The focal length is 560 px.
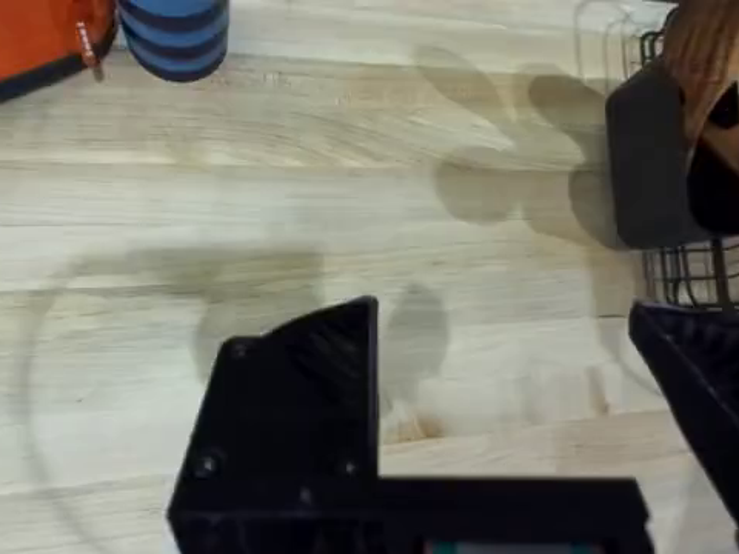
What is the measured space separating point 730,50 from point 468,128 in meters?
0.21

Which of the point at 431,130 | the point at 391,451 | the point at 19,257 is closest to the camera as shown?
the point at 19,257

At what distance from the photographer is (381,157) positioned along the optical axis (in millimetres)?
479

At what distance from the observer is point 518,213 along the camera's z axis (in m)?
0.51

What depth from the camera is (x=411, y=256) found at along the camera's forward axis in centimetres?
47.6

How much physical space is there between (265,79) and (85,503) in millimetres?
346

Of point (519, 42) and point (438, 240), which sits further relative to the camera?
point (519, 42)

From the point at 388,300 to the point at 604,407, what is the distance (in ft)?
0.74

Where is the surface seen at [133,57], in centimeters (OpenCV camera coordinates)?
(-18.2, -16.9, 43.6)

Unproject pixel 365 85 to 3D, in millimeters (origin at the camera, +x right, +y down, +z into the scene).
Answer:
(-3, -165, 484)

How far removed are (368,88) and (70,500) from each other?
15.36 inches

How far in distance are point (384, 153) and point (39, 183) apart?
263 millimetres

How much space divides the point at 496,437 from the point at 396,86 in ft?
1.03

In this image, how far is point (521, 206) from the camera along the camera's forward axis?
0.51 metres

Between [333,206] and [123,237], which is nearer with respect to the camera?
[123,237]

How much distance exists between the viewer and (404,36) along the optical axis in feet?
1.64

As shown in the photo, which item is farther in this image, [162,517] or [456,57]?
[456,57]

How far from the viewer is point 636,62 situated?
56.5cm

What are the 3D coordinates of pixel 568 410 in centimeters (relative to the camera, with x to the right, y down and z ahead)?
(17.9, 11.9, 49.8)

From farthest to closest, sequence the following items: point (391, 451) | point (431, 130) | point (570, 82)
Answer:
point (570, 82)
point (431, 130)
point (391, 451)

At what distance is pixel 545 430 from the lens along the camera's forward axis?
1.605 ft

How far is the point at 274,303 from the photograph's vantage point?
0.44 meters

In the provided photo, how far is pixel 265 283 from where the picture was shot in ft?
1.45
